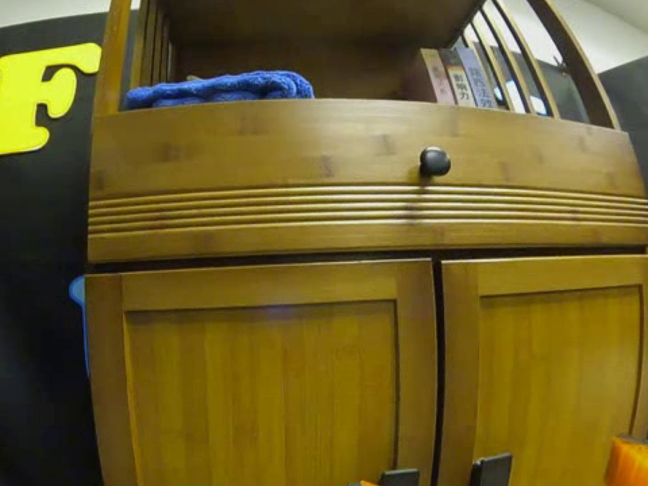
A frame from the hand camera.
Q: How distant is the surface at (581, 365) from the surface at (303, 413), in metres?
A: 0.273 m
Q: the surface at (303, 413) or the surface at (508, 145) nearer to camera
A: the surface at (303, 413)
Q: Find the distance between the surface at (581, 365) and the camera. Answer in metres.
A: 0.350 m
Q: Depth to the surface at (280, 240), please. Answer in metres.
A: 0.324 m
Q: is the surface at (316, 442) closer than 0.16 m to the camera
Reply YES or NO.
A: NO
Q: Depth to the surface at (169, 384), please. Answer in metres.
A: 0.295 m
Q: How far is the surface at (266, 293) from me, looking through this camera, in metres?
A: 0.316 m
